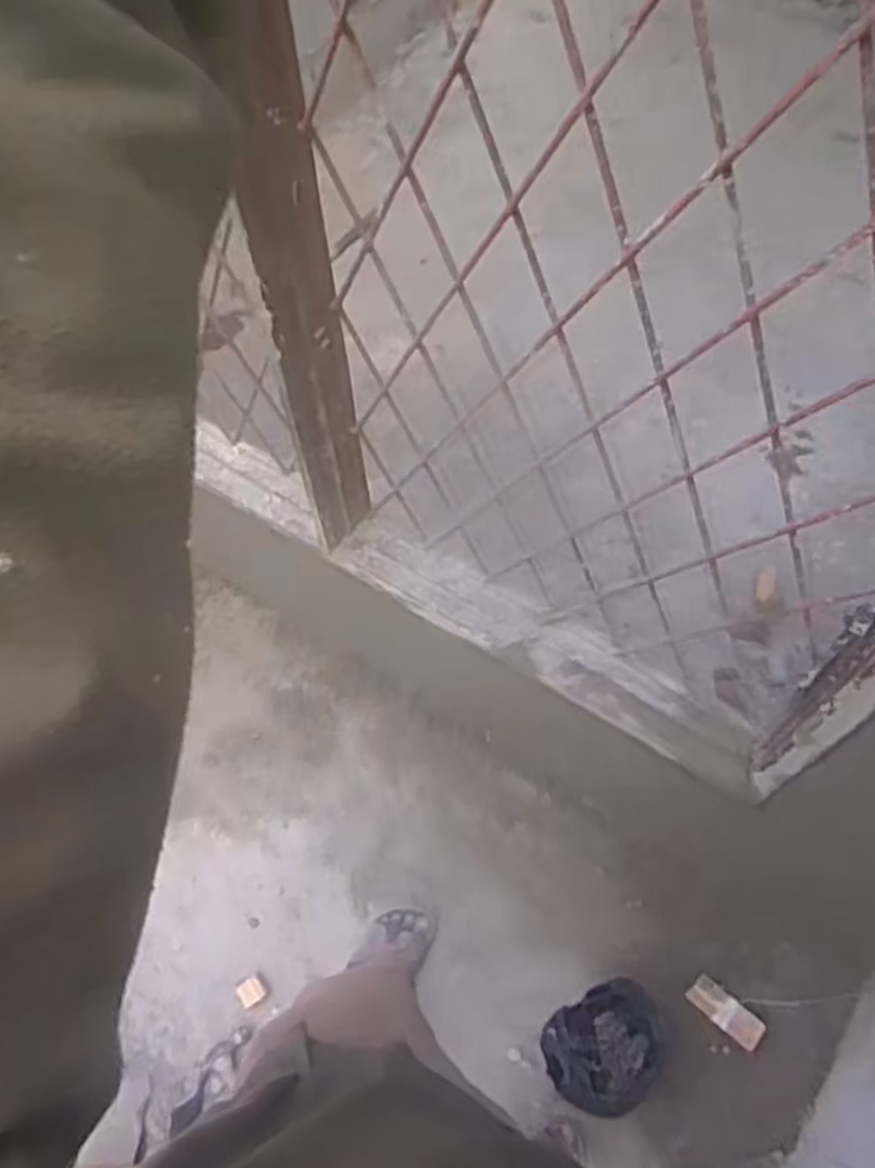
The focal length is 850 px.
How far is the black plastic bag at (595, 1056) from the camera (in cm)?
136.2
